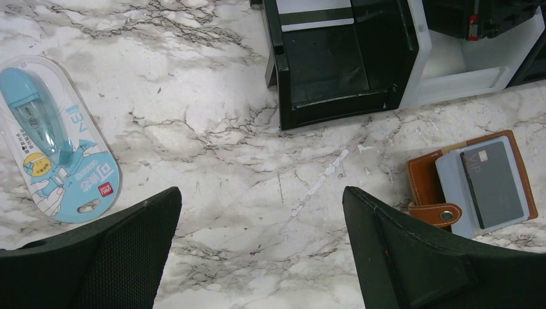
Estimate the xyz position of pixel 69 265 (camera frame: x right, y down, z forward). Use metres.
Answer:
(-0.050, 0.026, 0.067)

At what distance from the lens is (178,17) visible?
286mm

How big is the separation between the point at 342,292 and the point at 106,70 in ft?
1.08

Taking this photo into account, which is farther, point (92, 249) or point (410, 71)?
point (410, 71)

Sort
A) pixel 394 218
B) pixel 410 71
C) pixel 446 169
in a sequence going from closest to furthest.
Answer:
pixel 394 218 < pixel 410 71 < pixel 446 169

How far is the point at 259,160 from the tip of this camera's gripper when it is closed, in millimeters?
139

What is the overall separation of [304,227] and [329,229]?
0.090 feet

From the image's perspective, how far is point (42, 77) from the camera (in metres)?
0.27

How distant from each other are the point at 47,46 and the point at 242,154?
21.7 cm

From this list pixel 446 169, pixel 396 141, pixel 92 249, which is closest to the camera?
pixel 92 249

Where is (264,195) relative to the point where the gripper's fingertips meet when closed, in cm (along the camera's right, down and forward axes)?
(-0.4, 2.0, 13.6)

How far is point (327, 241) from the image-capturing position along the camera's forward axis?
0.29 m

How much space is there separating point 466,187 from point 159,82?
0.34 meters

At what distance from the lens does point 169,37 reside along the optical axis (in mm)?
284

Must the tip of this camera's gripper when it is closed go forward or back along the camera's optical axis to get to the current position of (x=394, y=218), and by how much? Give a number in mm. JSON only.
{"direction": "back", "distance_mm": 53}

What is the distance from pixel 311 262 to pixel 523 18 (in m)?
0.28

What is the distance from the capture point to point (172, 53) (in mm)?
283

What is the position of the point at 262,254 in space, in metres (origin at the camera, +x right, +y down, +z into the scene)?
(-0.013, 0.097, 0.281)

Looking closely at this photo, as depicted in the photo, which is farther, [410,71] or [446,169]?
[446,169]

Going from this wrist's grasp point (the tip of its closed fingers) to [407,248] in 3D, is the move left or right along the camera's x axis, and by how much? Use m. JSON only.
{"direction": "right", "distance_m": 0.045}

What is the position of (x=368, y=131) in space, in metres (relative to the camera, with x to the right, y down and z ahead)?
(0.100, -0.029, 0.301)

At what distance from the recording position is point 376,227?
10.3 centimetres

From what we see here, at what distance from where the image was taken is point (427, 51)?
0.23 metres

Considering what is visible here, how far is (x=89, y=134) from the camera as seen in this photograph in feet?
0.88

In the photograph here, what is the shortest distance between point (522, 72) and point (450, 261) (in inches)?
12.47

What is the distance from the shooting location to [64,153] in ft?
0.84
